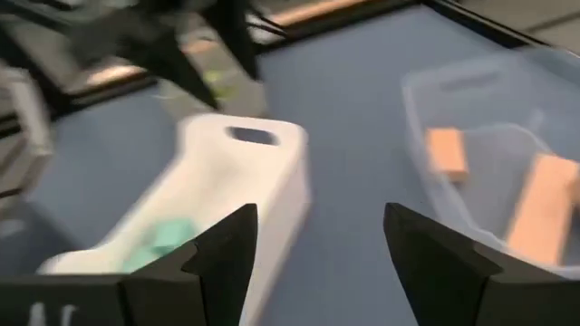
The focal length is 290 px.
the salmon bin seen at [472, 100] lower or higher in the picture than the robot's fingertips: Higher
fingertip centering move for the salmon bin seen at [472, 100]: Right: 172 mm, up: 13 mm
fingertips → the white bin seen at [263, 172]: 215 mm
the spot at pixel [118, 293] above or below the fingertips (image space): Below
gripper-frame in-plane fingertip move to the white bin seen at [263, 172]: Left: 41 mm, down: 65 mm
